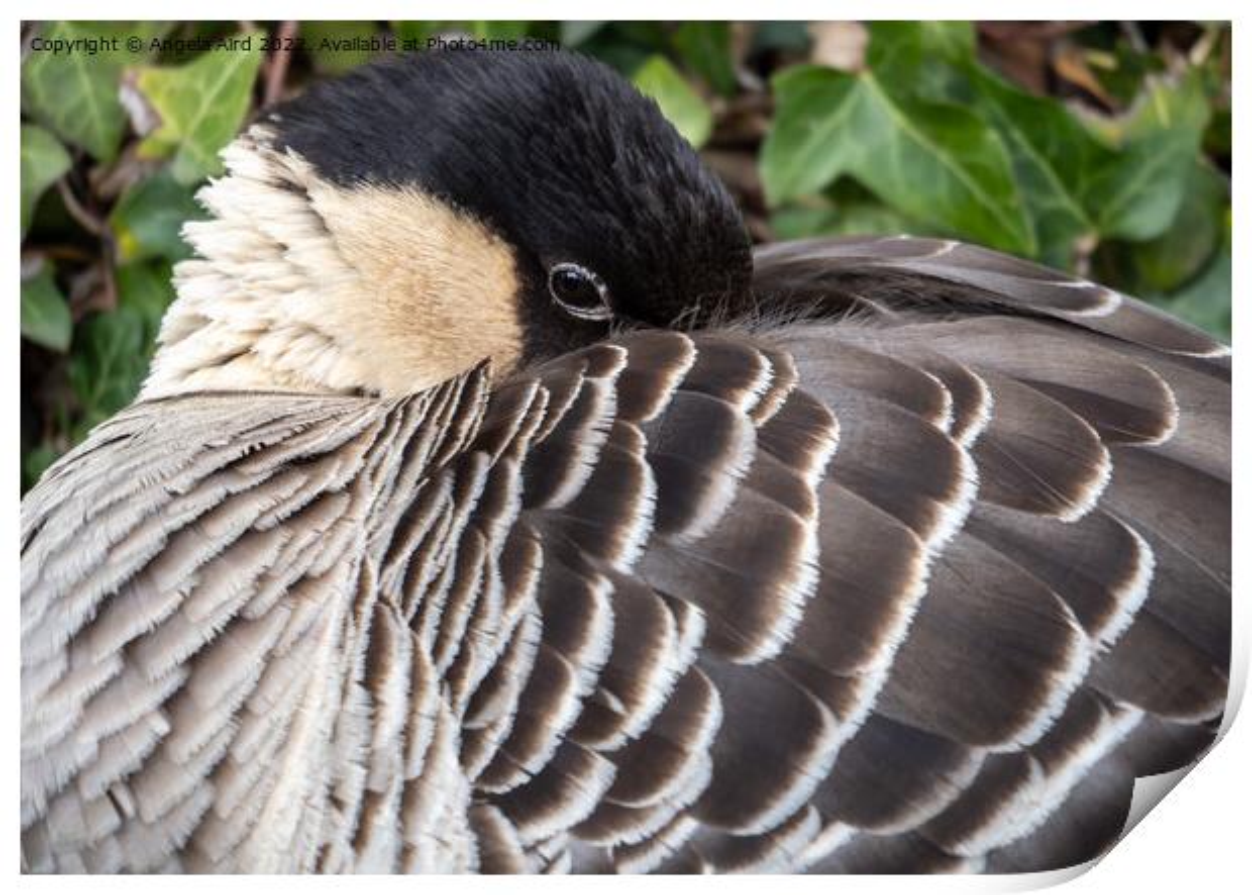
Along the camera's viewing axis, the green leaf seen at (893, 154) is 547 mm out.
